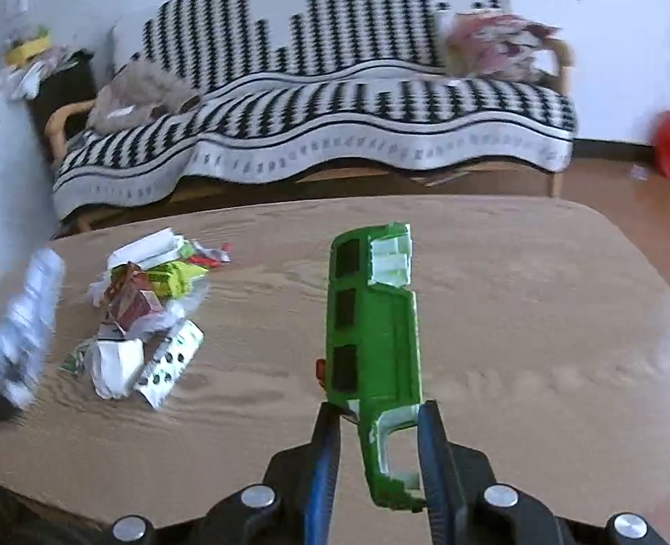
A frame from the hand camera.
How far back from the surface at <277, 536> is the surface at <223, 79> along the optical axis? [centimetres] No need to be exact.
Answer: 143
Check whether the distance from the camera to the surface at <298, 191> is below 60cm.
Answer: No.
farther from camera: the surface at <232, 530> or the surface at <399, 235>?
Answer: surface at <399, 235>
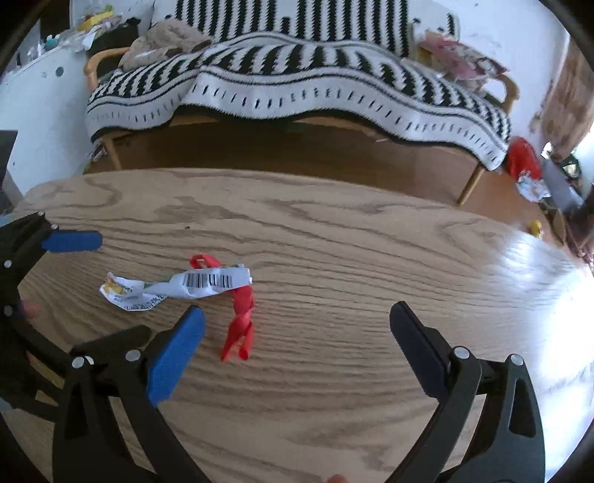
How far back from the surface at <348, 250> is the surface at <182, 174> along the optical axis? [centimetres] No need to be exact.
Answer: 4
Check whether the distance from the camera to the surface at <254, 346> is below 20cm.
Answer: Yes.
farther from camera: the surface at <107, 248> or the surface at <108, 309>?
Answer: surface at <107, 248>
